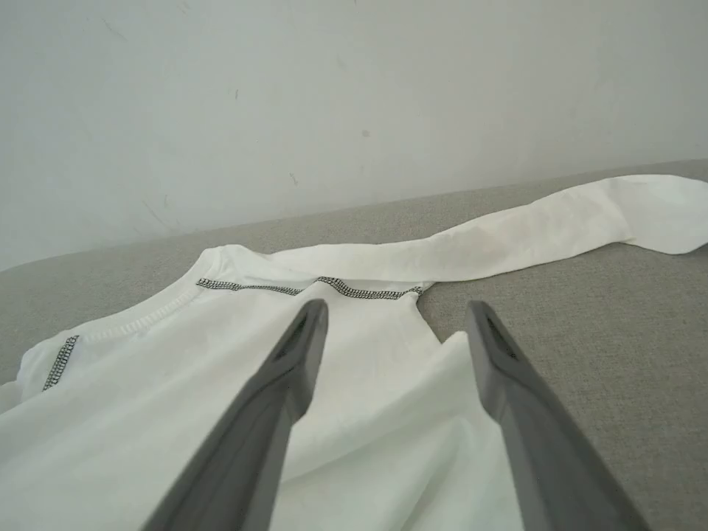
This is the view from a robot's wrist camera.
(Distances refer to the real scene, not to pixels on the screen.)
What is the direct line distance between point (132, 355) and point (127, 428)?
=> 6.8cm
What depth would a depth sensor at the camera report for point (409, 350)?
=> 22.9cm
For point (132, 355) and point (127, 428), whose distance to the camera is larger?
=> Point (132, 355)
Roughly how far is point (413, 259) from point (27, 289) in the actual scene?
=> 49.7cm
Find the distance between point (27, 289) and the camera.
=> 48.8cm
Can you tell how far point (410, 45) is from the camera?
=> 41.7cm
